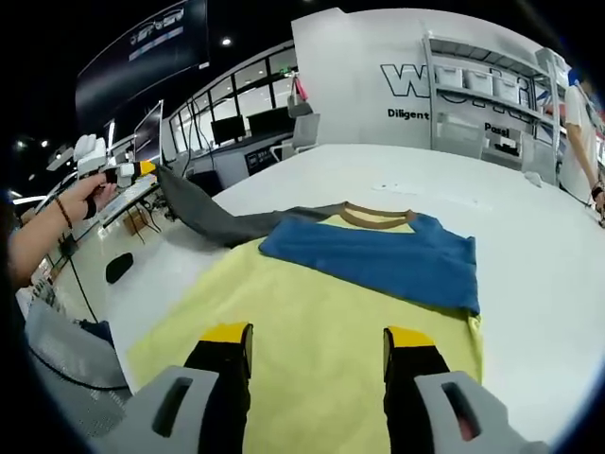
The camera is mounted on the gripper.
pixel (304, 89) depth (from camera) = 218.7 centimetres
pixel (151, 244) depth value = 37.9 centimetres
front-most of pixel (401, 106), pixel (190, 197) = Pixel (190, 197)
pixel (201, 328) range from camera = 18.6 centimetres
pixel (304, 89) / pixel (300, 98) distance = 24.6 centimetres
pixel (300, 98) distance from viewpoint = 213.2 centimetres
